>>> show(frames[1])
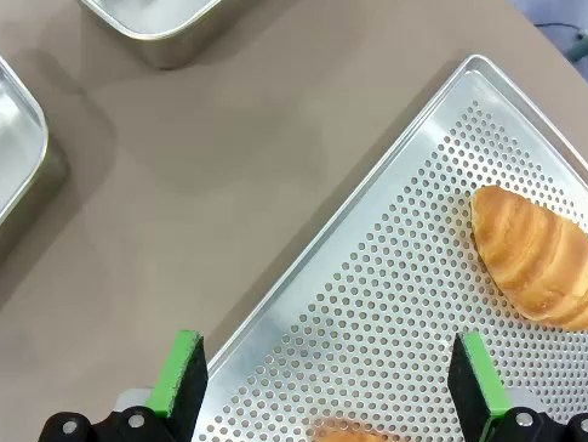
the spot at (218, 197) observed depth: 26.5 centimetres
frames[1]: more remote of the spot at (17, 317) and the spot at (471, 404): the spot at (17, 317)
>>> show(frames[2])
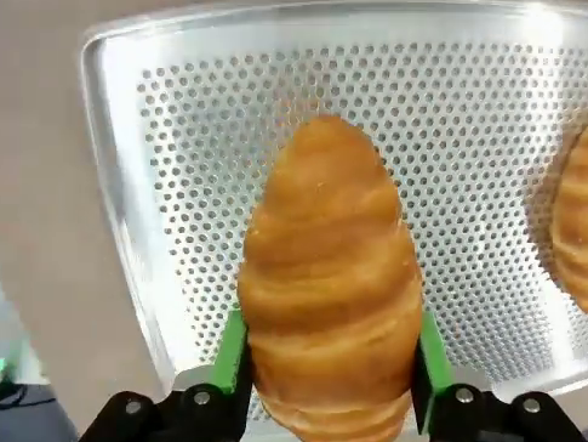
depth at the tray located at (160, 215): 25.4 centimetres
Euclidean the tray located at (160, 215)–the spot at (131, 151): 4.2 centimetres
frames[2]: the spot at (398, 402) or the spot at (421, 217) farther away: the spot at (421, 217)
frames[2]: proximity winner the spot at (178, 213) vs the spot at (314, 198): the spot at (314, 198)
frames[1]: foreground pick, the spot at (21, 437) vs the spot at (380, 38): the spot at (21, 437)
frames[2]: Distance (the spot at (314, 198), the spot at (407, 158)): 15.2 centimetres
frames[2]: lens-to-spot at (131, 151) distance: 23.8 centimetres
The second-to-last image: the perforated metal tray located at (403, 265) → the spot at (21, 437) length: 28.1 centimetres
